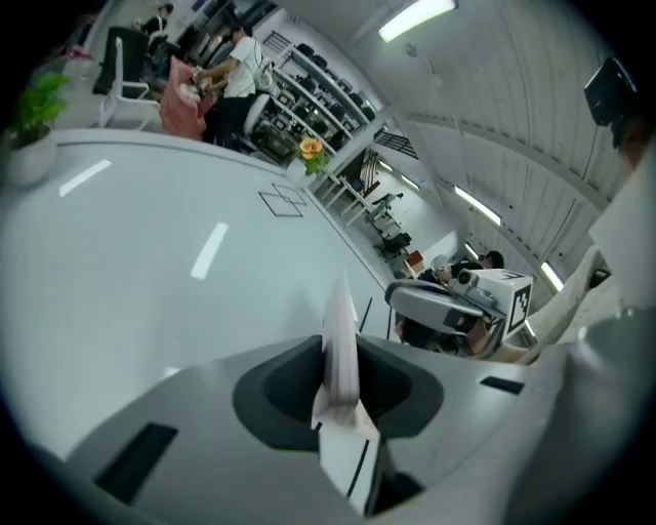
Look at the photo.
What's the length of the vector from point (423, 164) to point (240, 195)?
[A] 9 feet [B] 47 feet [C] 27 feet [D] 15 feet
[D] 15 feet
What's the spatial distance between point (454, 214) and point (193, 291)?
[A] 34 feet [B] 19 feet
[B] 19 feet
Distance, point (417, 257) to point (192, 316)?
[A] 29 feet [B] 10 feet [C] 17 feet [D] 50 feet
[C] 17 feet
